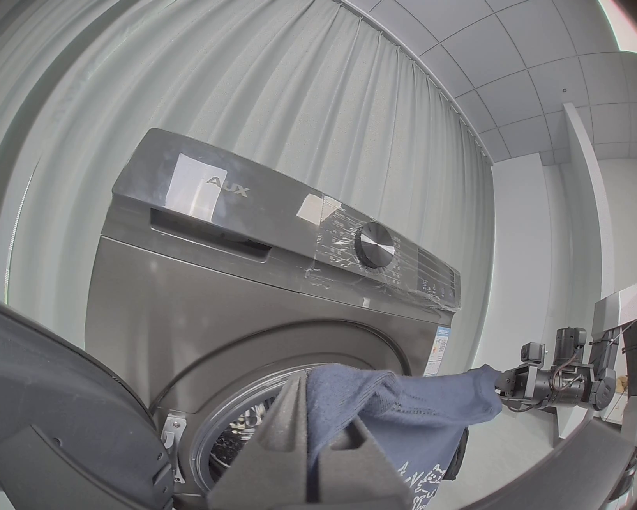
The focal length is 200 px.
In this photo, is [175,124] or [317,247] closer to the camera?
[317,247]

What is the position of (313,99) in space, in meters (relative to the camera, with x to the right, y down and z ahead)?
(-0.014, -0.789, 0.883)

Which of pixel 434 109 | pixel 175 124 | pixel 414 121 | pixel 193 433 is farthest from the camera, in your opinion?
pixel 434 109

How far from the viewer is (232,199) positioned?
185 mm

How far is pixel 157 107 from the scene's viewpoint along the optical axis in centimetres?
53.9

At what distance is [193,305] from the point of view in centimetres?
17.1

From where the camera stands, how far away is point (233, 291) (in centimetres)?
18.9

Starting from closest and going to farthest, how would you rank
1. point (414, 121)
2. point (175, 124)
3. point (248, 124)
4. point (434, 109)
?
point (175, 124), point (248, 124), point (414, 121), point (434, 109)

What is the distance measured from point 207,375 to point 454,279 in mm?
475

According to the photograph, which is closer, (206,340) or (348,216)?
(206,340)

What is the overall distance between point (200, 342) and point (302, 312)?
0.376ft

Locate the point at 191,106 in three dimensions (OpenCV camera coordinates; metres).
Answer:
(-0.491, -0.602, 0.610)

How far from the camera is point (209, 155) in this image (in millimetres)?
180

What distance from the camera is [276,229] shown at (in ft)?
0.667

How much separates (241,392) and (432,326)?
1.139 feet

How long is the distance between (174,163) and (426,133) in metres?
1.767

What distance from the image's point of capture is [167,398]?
15.6 centimetres

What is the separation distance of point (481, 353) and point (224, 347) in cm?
262.8

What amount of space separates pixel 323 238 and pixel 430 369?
1.219ft

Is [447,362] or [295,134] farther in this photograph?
[447,362]

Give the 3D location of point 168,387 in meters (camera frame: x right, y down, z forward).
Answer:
(-0.160, 0.142, 0.157)

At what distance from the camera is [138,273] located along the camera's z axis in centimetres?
14.7

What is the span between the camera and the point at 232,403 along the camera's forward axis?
0.186m
